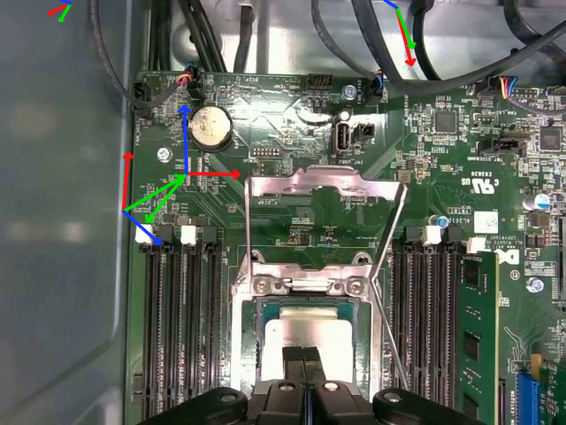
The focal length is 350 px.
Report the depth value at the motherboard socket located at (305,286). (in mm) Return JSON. {"result_mm": 173}
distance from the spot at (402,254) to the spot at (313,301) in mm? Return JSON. {"result_mm": 51}
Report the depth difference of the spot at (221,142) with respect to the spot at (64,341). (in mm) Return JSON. {"result_mm": 48}
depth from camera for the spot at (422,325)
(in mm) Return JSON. {"result_mm": 176}
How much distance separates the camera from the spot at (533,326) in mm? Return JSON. {"result_mm": 183}
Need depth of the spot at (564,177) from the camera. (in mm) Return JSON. {"result_mm": 186}
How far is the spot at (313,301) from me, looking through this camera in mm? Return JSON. {"result_mm": 173}
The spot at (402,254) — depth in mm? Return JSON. {"result_mm": 178}
